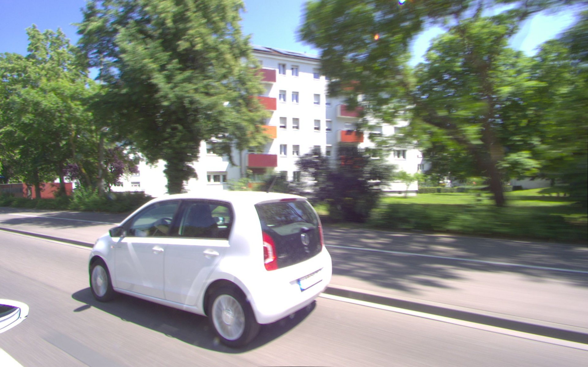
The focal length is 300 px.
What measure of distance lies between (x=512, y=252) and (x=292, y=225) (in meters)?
5.67

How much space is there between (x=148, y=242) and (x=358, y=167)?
28.6ft

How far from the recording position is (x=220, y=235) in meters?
3.25

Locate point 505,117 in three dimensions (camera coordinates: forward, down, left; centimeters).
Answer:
(1997, -460, -1402)

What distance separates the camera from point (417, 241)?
7.44 metres

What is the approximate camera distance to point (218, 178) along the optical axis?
29.4m

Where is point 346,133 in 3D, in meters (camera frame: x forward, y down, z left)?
(32.50, -5.81, -5.61)

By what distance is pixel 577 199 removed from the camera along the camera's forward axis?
21.9 feet

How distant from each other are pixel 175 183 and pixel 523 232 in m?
14.1

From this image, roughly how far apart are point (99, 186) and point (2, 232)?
9712 mm

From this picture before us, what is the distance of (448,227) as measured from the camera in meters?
8.14

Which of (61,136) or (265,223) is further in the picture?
(61,136)

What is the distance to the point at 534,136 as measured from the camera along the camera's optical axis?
676 inches

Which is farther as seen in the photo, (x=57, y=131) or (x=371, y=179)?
(x=57, y=131)

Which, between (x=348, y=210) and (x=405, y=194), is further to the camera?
(x=405, y=194)

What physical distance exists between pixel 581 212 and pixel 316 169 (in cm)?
779

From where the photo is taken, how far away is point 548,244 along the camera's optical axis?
22.4 feet

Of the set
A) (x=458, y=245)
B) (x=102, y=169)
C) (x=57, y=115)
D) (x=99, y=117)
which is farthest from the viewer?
(x=102, y=169)

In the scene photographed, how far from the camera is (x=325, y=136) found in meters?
32.6

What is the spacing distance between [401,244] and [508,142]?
49.3ft

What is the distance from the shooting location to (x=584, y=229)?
6725 mm

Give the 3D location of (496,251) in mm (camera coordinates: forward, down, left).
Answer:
(6235, 1238, -4185)

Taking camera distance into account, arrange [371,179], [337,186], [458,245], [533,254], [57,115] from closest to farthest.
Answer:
[533,254], [458,245], [337,186], [371,179], [57,115]
